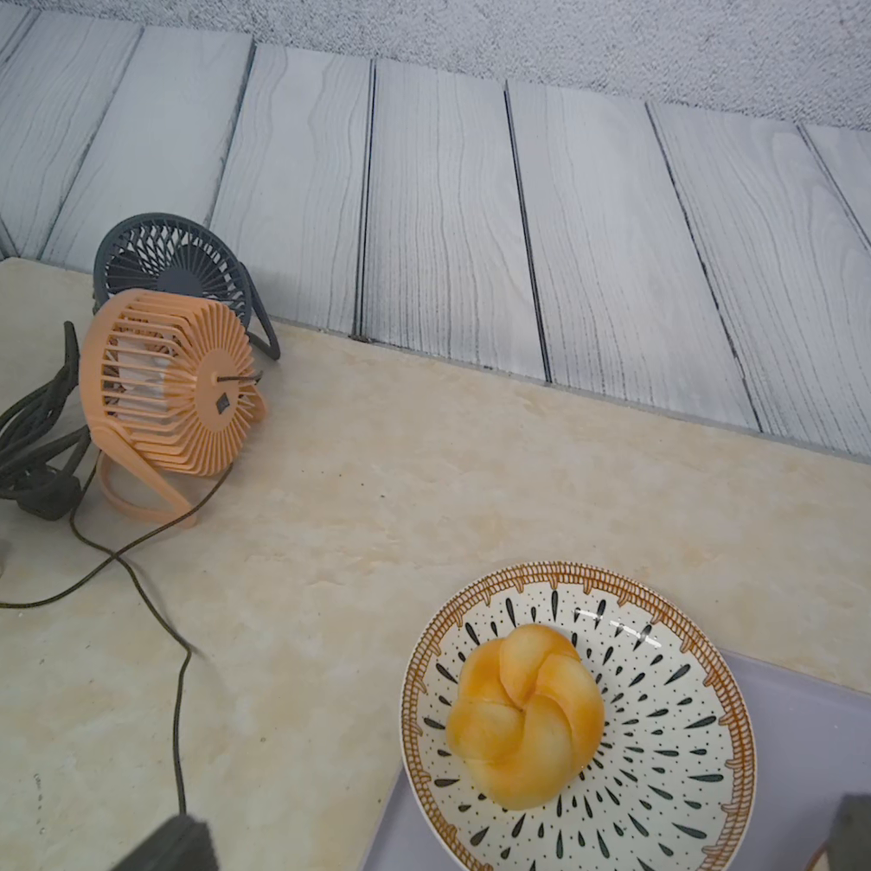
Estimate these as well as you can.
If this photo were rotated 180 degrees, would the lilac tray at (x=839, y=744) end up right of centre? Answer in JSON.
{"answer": "no"}
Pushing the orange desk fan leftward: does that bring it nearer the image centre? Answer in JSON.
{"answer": "no"}
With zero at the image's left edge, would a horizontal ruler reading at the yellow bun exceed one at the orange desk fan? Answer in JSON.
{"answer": "yes"}
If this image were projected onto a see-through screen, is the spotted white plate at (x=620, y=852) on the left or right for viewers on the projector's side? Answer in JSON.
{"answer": "right"}
